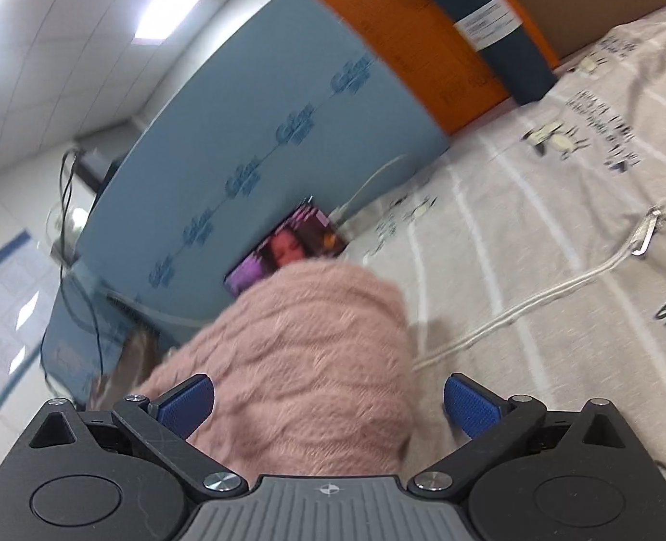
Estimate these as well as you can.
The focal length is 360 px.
Order the orange panel at [435, 53] and point [58, 303] by distance to the camera: which is closest? Answer: the orange panel at [435, 53]
Which is nearer in depth, point [606, 139] or point [348, 53]? Answer: point [606, 139]
Let me know the depth of point [44, 129]. (Unit: cm) Answer: 216.6 cm
What's the depth to point [247, 285]? (Unit: cm) Answer: 43.7 cm
How far is point [603, 328] from where the picture was taken? (Unit: cm) Answer: 10.2 cm
What's the z-distance of point [229, 19] from the camera? (Unit: cm) Answer: 312.3 cm
If you measured straight from the orange panel at [435, 53] to point [247, 285] with a ruler, what would you get? (Unit: cm) Answer: 36.8 cm
